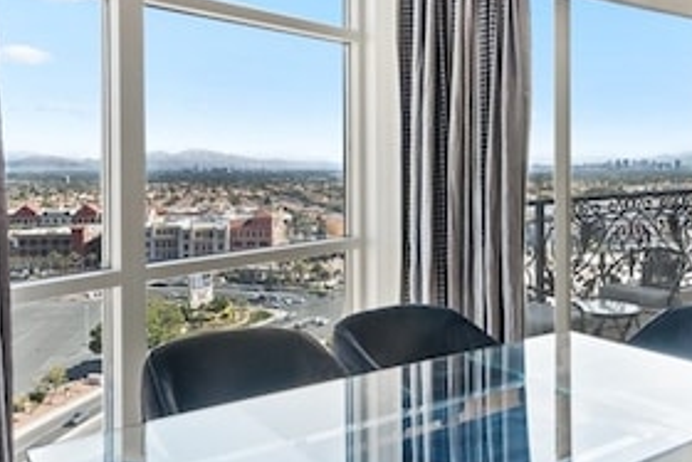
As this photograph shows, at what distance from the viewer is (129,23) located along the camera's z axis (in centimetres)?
260

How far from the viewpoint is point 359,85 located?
3551 mm

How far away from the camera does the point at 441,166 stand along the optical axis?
3323mm

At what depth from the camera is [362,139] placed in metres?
3.58

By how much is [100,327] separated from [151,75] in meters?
0.89

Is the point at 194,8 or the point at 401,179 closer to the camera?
the point at 194,8

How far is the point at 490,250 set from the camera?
130 inches

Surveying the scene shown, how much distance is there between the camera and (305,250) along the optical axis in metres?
3.36

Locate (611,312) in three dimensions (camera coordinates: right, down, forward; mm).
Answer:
(1290, 387, 3622)

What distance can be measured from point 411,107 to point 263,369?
152 centimetres

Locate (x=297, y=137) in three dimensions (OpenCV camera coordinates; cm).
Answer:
(-20, -42, 330)

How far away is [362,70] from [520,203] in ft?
3.19

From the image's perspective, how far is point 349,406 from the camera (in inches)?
82.4

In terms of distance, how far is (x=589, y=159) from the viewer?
3.48m

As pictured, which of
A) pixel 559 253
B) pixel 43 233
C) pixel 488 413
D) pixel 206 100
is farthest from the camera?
pixel 559 253

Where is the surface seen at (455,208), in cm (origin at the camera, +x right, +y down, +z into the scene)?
(49, -10, 331)

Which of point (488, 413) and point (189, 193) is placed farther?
point (189, 193)

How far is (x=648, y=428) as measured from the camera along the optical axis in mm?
1842

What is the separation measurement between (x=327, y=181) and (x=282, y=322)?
66cm

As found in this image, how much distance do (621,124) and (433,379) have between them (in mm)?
1802

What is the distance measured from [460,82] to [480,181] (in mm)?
440

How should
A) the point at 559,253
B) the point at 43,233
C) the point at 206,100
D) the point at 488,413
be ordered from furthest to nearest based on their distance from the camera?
1. the point at 559,253
2. the point at 206,100
3. the point at 43,233
4. the point at 488,413
